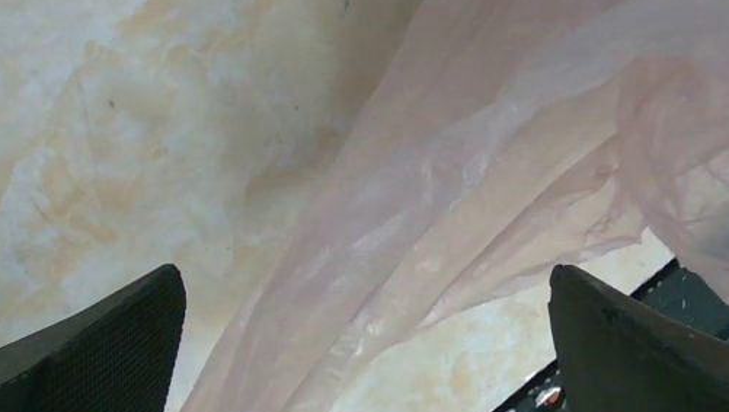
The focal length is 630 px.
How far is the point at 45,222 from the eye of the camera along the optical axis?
27.4 cm

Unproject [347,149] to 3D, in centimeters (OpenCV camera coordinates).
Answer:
(-0.9, -2.9, 31.7)

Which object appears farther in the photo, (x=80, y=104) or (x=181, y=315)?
(x=80, y=104)

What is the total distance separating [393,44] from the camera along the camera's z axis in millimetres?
323

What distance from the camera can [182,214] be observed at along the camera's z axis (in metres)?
0.293

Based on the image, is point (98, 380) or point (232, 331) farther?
point (232, 331)

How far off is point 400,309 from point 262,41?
0.149 m

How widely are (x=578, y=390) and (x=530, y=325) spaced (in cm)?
23.8

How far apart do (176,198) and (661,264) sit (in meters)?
0.291

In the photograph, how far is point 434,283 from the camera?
1.068 feet

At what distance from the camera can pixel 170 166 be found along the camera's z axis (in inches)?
11.42

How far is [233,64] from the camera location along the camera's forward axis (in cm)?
29.7

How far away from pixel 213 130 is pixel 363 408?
0.161 metres

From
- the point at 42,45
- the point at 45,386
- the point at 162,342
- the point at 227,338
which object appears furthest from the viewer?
the point at 227,338

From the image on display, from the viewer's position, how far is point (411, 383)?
1.104ft

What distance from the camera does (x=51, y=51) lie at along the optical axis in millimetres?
271

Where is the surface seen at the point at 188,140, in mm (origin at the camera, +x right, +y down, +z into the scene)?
(-82, -30, 292)

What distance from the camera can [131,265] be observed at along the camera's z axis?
286mm

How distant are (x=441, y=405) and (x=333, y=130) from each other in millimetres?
160

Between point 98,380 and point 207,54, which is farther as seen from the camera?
point 207,54

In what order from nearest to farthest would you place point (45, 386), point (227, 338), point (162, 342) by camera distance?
point (45, 386)
point (162, 342)
point (227, 338)

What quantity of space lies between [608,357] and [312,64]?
0.231m

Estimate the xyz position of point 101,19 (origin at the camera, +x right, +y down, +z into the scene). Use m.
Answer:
(-0.116, -0.082, 0.277)
